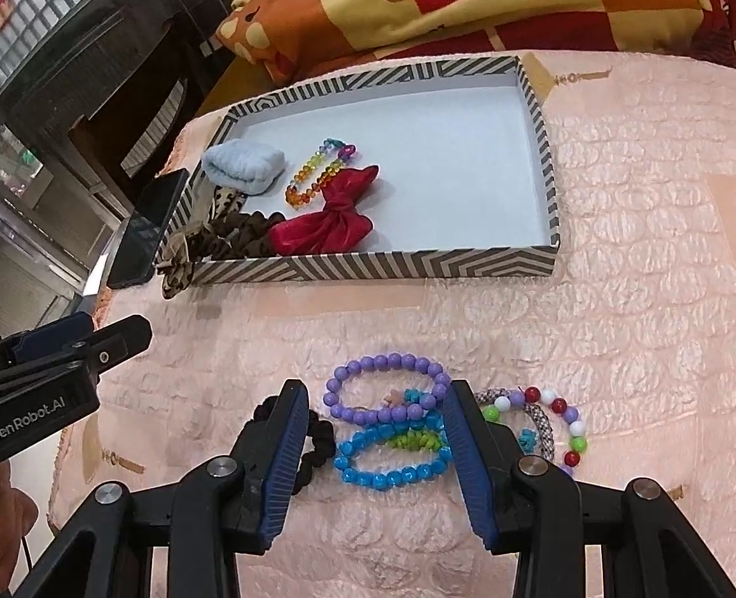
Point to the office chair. No office chair visible
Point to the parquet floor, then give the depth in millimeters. Can't see any parquet floor
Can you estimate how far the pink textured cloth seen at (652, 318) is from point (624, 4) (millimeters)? 317
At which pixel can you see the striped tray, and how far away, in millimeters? (366, 270), 266 mm
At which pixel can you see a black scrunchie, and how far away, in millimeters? (319, 445), 230 mm
